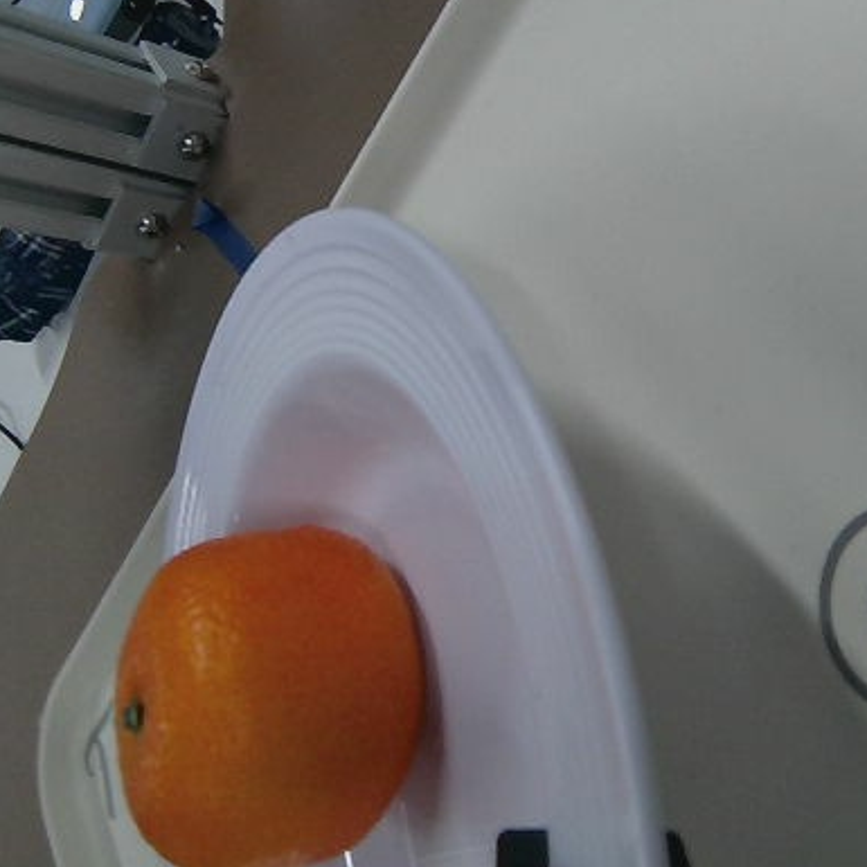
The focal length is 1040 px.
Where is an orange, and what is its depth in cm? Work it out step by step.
Location: (273, 692)
Edge pixels: (114, 716), (428, 683)
Span in the image = sqrt((428 - 114)**2 + (716 - 683)**2) = 316 px
Real span ~ 6.0 cm
Depth = focal length * real span / span in the image = 1040 * 6.0 / 316 = 19.7 cm
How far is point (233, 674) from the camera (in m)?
0.187
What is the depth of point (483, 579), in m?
0.194
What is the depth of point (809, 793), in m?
0.182
